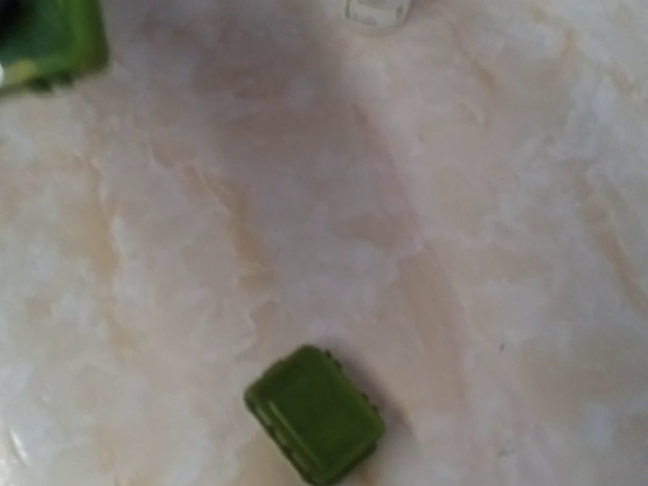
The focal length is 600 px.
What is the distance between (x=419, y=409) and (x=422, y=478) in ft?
0.075

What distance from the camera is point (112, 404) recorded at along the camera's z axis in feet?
0.611

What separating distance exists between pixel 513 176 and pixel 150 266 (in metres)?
0.147

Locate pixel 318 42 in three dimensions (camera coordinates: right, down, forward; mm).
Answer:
(-2, -89, 258)

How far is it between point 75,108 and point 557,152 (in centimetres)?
20.4

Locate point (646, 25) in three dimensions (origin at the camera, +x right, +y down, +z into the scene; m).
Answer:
(0.174, -0.116, 0.287)

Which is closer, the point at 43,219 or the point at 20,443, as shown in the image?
the point at 20,443

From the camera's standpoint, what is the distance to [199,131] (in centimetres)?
23.3

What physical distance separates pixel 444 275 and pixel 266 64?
0.117 metres

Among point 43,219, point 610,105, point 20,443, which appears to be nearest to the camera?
point 20,443

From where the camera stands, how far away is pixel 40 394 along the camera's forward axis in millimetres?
185

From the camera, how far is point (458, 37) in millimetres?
267

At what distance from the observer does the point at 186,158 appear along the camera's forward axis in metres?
0.227

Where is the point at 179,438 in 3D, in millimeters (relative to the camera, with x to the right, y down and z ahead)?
(-47, 63, 184)

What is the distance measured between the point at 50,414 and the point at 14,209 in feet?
0.263

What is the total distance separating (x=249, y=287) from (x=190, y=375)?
37 mm

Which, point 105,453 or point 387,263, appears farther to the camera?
point 387,263

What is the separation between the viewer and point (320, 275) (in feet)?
0.696

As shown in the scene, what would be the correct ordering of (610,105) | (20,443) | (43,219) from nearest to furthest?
(20,443)
(43,219)
(610,105)

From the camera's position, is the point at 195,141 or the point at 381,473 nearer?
the point at 381,473

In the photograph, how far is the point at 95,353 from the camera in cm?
19.3

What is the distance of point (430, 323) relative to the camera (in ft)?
0.683

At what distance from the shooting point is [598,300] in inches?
8.57
